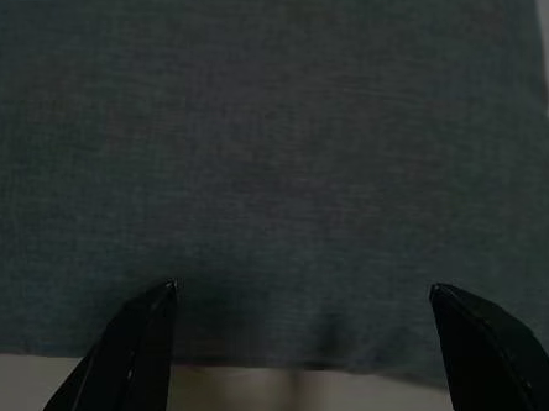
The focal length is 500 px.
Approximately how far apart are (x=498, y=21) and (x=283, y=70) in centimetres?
9.9

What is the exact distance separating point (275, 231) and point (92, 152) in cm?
6.7

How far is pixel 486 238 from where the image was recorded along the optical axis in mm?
182

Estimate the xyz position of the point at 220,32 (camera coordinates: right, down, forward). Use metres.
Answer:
(-0.020, -0.064, 0.187)

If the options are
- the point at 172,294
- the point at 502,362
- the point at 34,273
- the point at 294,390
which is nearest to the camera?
the point at 502,362

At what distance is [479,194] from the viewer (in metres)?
0.185

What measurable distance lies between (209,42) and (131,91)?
0.034m

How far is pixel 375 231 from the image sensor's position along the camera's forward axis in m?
0.175

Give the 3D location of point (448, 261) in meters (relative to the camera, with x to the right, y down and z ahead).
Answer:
(0.061, 0.020, 0.177)

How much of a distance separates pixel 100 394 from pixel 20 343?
112mm

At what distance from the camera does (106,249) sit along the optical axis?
163mm

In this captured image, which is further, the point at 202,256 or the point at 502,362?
the point at 202,256

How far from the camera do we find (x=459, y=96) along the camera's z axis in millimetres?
196

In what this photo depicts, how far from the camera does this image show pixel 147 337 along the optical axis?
8.5 centimetres

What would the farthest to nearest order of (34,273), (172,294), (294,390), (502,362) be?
1. (294,390)
2. (34,273)
3. (172,294)
4. (502,362)

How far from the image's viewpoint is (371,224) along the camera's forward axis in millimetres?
175

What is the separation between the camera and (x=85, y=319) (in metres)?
0.162

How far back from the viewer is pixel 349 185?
0.177 meters

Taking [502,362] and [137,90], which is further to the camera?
[137,90]

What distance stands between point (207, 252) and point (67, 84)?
0.076m

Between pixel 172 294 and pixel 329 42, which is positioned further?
pixel 329 42

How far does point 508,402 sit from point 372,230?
0.101 m

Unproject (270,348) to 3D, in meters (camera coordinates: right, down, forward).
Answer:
(-0.002, 0.050, 0.171)
